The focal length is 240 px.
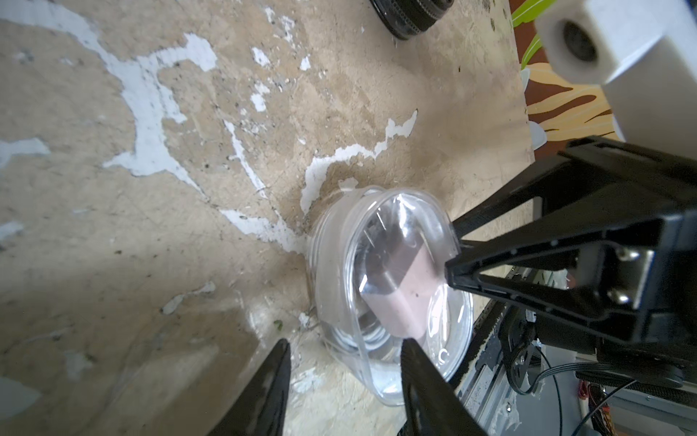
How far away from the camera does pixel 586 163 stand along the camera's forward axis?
4.86 inches

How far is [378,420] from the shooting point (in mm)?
149

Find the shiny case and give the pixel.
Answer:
(376,245)

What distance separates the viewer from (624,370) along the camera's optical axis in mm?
261

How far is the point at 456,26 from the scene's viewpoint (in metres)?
0.281

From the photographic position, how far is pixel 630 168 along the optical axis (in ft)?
0.357

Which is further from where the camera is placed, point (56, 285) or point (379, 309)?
point (379, 309)

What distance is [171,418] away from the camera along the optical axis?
8.5 centimetres

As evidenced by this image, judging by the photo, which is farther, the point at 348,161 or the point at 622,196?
the point at 348,161

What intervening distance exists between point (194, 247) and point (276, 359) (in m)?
0.050

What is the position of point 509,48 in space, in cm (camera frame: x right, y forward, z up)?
(29.1, 43.5, 27.8)

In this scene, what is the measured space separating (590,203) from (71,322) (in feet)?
0.625

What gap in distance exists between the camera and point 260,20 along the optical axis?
12.0 cm

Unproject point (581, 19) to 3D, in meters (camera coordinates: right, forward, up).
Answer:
(0.091, 0.094, 0.071)

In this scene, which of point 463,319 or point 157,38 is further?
point 463,319

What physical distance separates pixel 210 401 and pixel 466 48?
382 mm

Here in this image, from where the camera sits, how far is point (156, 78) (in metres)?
0.091

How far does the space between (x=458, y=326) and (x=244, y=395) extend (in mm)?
118
